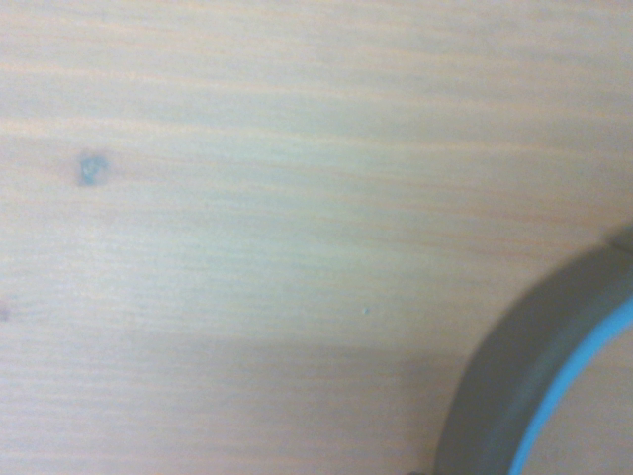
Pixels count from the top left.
Say the depth of point [227, 94]. Report lengths in inches.
=> approximately 5.8 inches
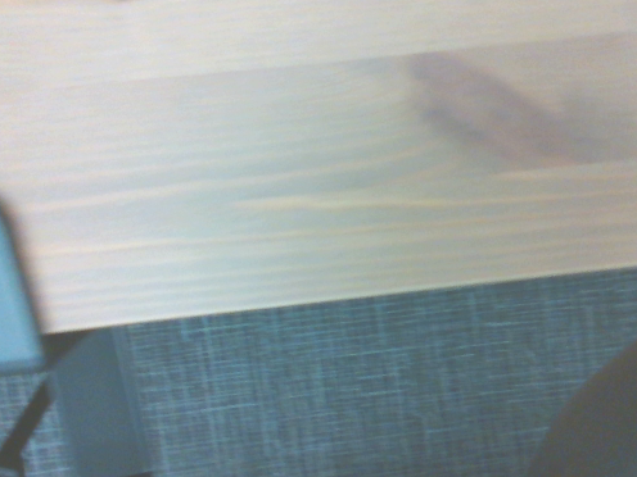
Say the depth of point [457, 332]. Report lengths in inches.
=> approximately 40.2 inches
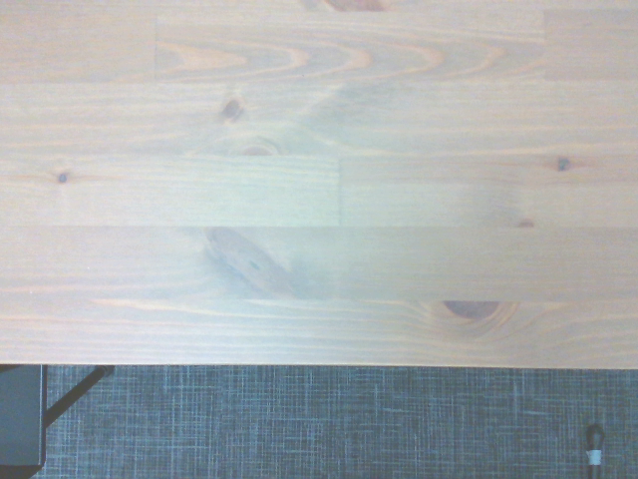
Say the depth of point [576, 349]. Report lengths in inches.
=> approximately 14.6 inches
